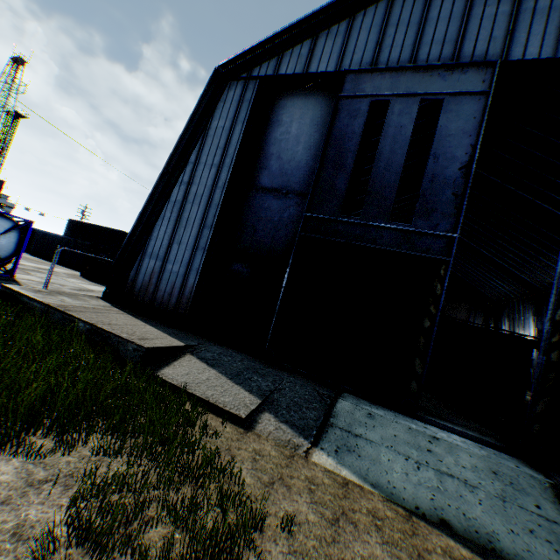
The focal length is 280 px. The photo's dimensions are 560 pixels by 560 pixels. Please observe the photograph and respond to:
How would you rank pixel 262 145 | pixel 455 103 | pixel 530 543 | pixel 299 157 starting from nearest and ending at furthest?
pixel 530 543 < pixel 455 103 < pixel 299 157 < pixel 262 145

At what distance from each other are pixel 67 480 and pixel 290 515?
2624mm

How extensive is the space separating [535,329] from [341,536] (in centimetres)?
3794

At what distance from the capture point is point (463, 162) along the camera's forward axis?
26.7 ft

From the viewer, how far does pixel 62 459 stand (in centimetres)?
351

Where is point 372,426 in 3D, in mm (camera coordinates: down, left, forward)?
(3319, -2090, 6340)

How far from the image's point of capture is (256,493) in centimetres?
390

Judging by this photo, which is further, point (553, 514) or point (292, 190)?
point (292, 190)

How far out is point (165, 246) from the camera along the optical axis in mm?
11758

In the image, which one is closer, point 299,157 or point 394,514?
point 394,514

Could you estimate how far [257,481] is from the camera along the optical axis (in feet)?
13.6

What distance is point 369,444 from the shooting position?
5797mm

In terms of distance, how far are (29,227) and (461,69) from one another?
19519mm

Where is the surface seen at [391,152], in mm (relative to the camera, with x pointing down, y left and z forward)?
(-4053, -3552, 8914)

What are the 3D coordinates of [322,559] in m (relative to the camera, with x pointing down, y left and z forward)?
(3.13, -0.48, 3.14)

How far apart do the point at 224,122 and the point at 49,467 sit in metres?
12.3

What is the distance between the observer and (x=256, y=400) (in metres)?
6.41

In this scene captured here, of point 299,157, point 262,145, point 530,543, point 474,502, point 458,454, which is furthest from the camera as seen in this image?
point 262,145

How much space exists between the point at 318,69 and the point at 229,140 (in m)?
4.29

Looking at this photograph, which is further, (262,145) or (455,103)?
(262,145)

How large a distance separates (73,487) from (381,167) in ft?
32.8

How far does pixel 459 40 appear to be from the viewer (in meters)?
8.93

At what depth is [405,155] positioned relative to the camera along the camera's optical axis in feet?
28.7
